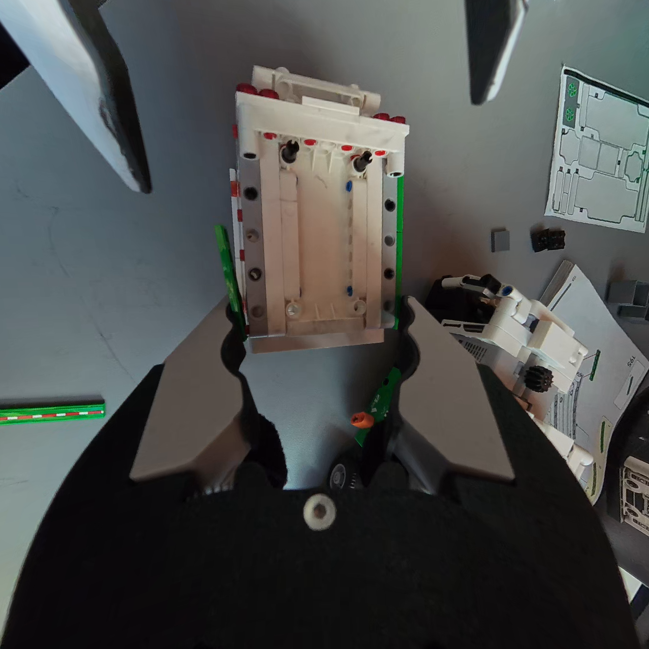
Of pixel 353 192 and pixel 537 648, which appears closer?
pixel 537 648

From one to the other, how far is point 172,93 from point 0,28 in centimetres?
7.3

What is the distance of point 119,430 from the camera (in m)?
0.068

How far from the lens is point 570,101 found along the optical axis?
0.746 ft

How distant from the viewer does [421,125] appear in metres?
0.191

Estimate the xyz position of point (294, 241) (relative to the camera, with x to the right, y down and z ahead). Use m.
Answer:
(-0.013, -0.036, 0.118)

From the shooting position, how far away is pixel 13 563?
0.146 metres

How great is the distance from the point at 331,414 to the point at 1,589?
0.657ft

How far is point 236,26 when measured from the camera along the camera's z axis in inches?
5.90

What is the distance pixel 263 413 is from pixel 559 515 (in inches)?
6.11

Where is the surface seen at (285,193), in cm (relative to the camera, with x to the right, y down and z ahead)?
(-1.6, -5.5, 11.4)

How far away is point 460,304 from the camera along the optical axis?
6.56 inches

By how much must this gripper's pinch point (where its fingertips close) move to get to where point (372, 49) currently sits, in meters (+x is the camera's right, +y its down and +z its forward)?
(0.032, -0.161, 0.022)

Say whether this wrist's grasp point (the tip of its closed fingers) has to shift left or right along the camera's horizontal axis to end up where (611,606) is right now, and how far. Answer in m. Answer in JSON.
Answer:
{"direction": "right", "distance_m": 0.045}

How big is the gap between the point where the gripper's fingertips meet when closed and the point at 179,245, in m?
0.086

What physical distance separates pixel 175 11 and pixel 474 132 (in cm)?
20.0

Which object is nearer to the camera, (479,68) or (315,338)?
(479,68)

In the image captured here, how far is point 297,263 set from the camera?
12.0 centimetres

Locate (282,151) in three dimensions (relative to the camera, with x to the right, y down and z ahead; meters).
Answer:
(-0.017, -0.070, 0.110)

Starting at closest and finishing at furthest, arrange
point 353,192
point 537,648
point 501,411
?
point 537,648
point 501,411
point 353,192

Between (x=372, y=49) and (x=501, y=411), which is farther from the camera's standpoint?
(x=372, y=49)

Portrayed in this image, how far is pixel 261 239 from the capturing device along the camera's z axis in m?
0.114

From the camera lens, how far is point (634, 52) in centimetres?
24.4

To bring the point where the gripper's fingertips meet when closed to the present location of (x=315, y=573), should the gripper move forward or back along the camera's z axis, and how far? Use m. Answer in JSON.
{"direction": "back", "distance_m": 0.110}

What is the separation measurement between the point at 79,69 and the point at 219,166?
112mm

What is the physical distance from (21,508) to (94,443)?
15.0 centimetres

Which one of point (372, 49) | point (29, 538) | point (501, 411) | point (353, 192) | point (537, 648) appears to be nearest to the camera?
point (537, 648)
